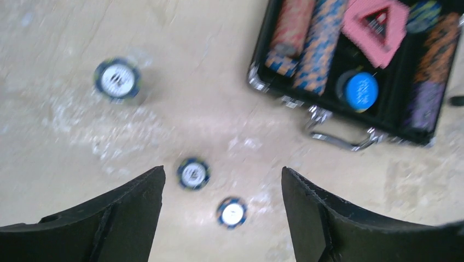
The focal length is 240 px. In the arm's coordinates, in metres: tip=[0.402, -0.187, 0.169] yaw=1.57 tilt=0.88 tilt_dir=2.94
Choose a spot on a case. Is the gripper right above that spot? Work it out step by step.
Case: pixel (390, 131)
Going straight down, the gripper lands at: (198, 154)
Offset right in the image: about 0.261 m
Offset up in the image: about 0.032 m
Image right, in the arm's axes = (cos(yaw), sin(yaw)) = (cos(1.57), sin(1.57)) = (0.001, 1.000)
Image up, in the arm's axes = (-sin(yaw), cos(yaw)) = (-1.000, 0.001)
Move = offset right * image right + offset up * image up = 0.261 * (0.001, 1.000) + 0.032 * (-1.000, 0.001) = (-0.032, 0.261) m
Target = tip + move = (0.402, -0.187) + (-0.032, 0.261) = (0.370, 0.074) m
Distance to move = sqrt((-0.032)^2 + 0.261^2) = 0.263 m
Lined up (within 0.02 m)? 0.263 >= 0.02, so no
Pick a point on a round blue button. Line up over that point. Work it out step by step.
Round blue button: pixel (361, 89)
Going straight down, the gripper lands at: (198, 154)
Offset right in the image: about 0.221 m
Offset up in the image: about 0.089 m
Image right, in the arm's axes = (cos(yaw), sin(yaw)) = (cos(1.57), sin(1.57)) = (0.001, 1.000)
Image up, in the arm's axes = (-sin(yaw), cos(yaw)) = (-1.000, 0.001)
Move = offset right * image right + offset up * image up = 0.221 * (0.001, 1.000) + 0.089 * (-1.000, 0.001) = (-0.089, 0.221) m
Target = tip + move = (0.402, -0.187) + (-0.089, 0.221) = (0.313, 0.034) m
Distance to move = sqrt((-0.089)^2 + 0.221^2) = 0.238 m
Already lined up (within 0.02 m)? 0.238 >= 0.02, so no
